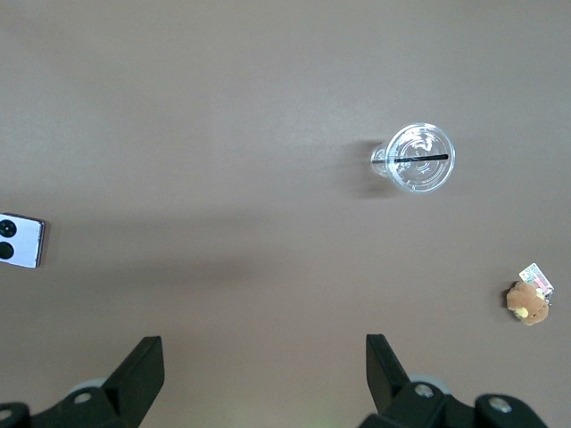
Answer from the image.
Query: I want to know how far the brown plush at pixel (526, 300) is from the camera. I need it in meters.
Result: 0.624 m
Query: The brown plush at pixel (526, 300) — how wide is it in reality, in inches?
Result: 3.0 in
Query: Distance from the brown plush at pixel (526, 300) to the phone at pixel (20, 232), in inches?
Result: 35.7 in
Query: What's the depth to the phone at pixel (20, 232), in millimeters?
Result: 591 mm
